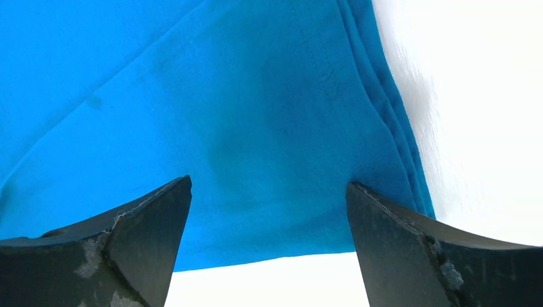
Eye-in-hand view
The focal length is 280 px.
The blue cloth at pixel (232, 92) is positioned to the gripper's left.
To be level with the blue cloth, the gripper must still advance 4.5 cm.
